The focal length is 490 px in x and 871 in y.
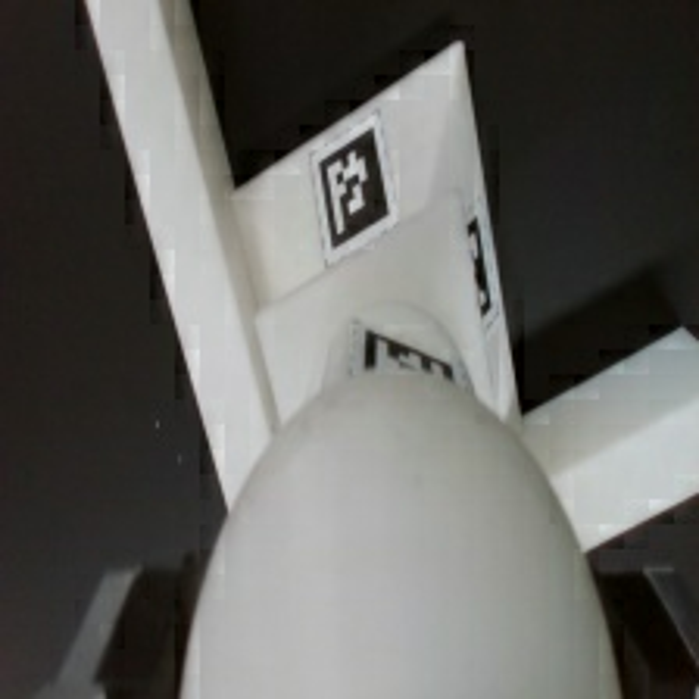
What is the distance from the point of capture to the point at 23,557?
22.0cm

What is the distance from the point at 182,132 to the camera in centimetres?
15.5

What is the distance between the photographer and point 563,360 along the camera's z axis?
20.0 centimetres

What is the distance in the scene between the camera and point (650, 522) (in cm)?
21.2

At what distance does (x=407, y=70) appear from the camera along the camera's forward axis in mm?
180

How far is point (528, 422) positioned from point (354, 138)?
9.5cm

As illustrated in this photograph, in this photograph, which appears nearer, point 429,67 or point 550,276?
point 429,67

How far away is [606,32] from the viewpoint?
17.6 cm

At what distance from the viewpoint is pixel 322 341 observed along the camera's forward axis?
13.4 cm

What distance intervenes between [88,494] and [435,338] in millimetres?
167

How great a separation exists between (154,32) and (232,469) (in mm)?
84

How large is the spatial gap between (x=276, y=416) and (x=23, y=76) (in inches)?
4.61

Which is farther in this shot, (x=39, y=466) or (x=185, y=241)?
(x=39, y=466)

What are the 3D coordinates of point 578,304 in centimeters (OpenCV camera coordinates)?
(8.8, -0.9, 19.5)

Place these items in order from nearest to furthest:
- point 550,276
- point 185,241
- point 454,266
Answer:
point 454,266 → point 185,241 → point 550,276

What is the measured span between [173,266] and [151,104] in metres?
0.029

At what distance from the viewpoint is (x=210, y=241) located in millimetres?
162

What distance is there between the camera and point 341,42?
17.8 centimetres

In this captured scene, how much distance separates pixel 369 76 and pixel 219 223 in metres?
0.062

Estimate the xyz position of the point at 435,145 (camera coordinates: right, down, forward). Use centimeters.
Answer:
(2.8, -3.8, 16.9)

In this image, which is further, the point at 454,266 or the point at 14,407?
the point at 14,407

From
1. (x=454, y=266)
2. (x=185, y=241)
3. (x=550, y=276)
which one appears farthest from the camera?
(x=550, y=276)

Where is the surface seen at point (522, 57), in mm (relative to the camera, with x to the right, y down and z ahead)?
(60, -58, 178)
